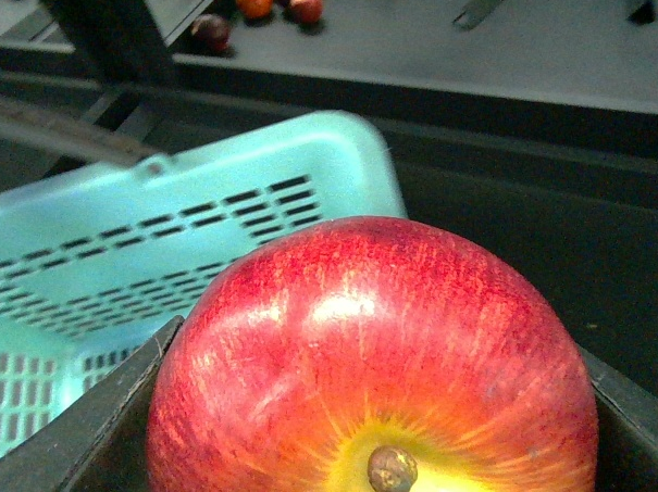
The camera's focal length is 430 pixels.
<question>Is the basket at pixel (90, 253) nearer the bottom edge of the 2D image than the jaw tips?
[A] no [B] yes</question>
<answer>A</answer>
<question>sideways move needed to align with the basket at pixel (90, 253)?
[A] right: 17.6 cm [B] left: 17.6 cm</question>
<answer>B</answer>
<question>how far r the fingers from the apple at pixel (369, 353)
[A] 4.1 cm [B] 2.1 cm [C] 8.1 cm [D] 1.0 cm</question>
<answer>A</answer>
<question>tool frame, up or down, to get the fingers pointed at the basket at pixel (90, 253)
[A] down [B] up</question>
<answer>A</answer>
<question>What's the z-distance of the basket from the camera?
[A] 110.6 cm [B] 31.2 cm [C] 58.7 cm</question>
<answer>B</answer>
